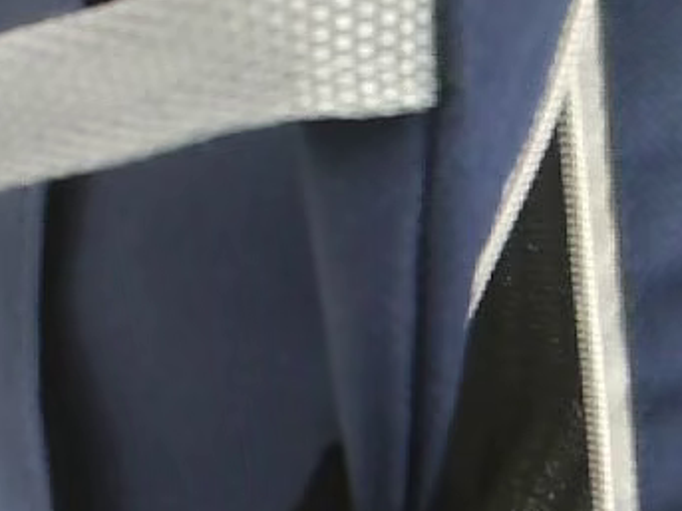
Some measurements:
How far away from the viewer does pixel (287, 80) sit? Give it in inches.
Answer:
3.5 in
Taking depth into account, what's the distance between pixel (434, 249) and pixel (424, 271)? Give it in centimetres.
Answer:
0.2 cm
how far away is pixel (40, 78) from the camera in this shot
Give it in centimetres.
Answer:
9.4 cm
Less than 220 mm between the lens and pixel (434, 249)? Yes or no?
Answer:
yes
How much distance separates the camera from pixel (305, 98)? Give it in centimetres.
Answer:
8.9 cm
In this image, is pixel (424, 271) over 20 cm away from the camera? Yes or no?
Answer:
no
